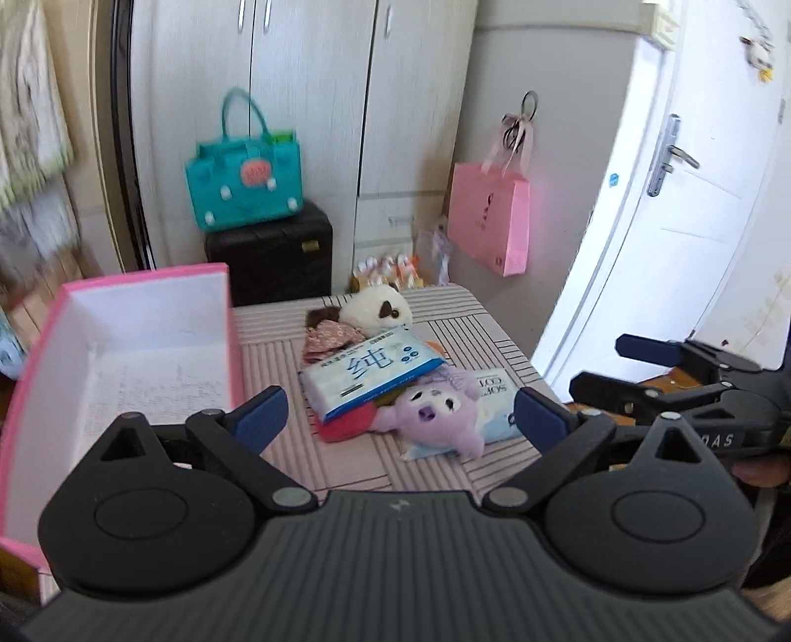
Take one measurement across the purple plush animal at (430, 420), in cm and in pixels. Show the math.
Physical span ≈ 9.5 cm
Edges: (371, 426), (477, 417)
Span in the image = sqrt((477 - 371)^2 + (426 - 417)^2) = 106 px
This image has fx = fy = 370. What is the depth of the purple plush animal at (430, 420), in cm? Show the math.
Depth = focal length * physical span / span in the image = 370 * 9.5 / 106 = 33.2 cm
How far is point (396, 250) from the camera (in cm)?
141.5
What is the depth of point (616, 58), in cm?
55.4
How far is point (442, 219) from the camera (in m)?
1.350
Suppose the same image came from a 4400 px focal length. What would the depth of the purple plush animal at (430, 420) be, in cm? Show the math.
Depth = focal length * physical span / span in the image = 4400 * 9.5 / 106 = 394.3 cm
